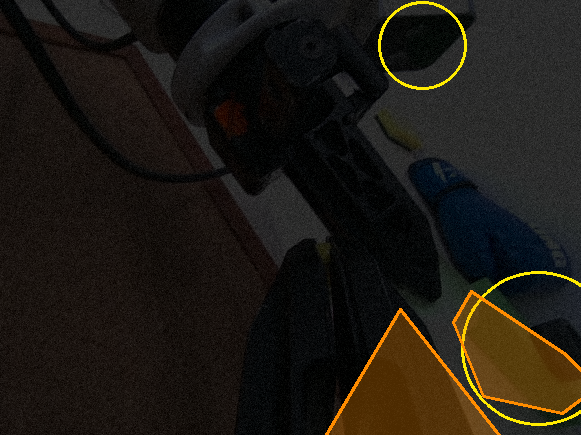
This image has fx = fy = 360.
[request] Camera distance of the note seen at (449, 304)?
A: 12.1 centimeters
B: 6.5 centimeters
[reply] A
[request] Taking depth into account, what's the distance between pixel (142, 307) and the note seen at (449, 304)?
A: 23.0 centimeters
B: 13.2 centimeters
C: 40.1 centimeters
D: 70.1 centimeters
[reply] B
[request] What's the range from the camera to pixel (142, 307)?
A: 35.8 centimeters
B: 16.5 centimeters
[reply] B
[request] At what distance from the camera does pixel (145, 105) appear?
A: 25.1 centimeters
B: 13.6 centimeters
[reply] A
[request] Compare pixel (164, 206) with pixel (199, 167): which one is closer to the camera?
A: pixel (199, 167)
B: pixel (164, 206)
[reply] B
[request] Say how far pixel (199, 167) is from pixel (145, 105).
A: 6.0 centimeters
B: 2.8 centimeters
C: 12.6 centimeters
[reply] A
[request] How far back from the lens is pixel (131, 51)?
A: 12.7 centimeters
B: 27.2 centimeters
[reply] B
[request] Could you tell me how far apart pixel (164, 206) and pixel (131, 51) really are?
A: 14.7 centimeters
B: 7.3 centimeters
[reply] A
